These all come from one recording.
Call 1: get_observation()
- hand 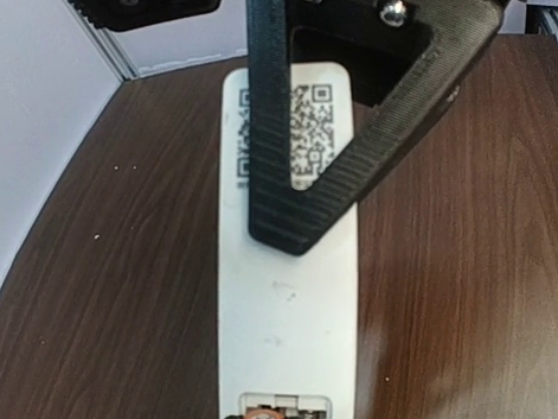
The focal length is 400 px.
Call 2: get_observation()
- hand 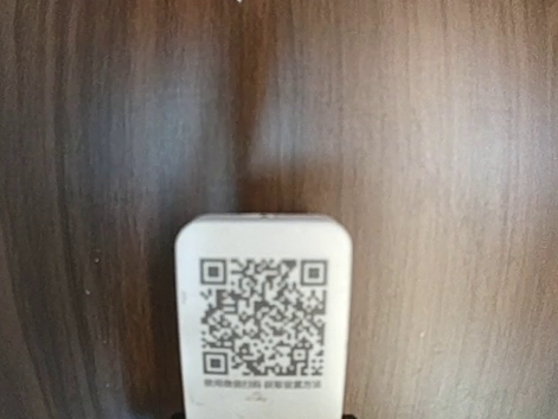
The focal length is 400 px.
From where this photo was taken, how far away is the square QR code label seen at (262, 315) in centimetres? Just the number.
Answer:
7.7
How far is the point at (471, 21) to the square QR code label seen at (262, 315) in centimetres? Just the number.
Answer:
10.3
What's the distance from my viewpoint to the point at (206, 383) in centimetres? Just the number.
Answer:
7.7
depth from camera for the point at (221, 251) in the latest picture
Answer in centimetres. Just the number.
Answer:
7.7
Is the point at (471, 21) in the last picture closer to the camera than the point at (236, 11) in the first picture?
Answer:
Yep
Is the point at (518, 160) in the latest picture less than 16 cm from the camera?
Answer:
Yep
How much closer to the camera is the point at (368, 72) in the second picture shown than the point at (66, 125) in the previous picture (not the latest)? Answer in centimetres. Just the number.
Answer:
50.8
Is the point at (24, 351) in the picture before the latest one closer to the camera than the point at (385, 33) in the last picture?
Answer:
Nope
